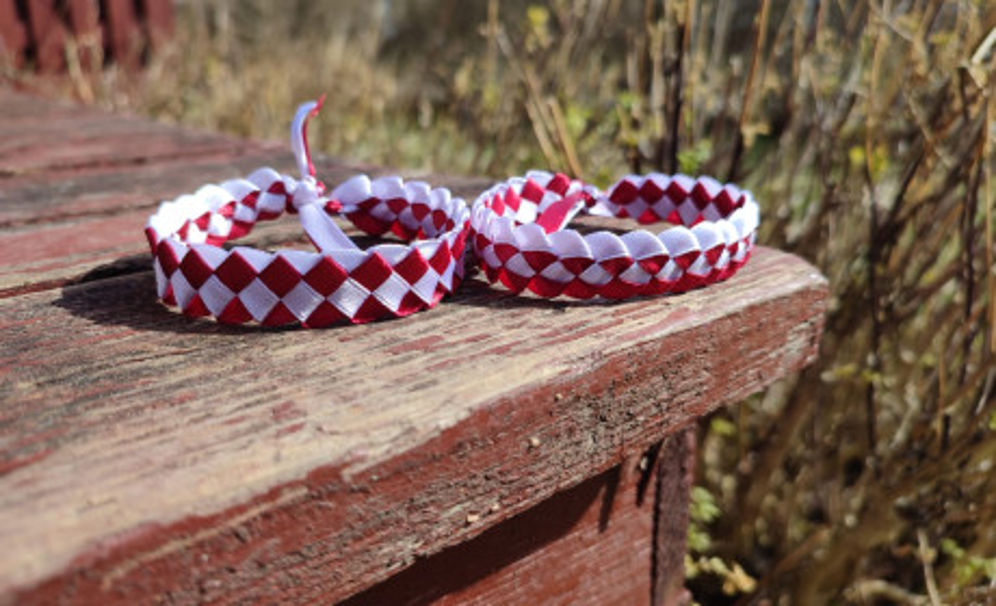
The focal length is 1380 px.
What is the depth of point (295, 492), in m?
0.23
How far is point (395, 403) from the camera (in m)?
0.25
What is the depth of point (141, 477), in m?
0.23
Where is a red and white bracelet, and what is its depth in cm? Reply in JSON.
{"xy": [306, 273], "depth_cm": 28.1}
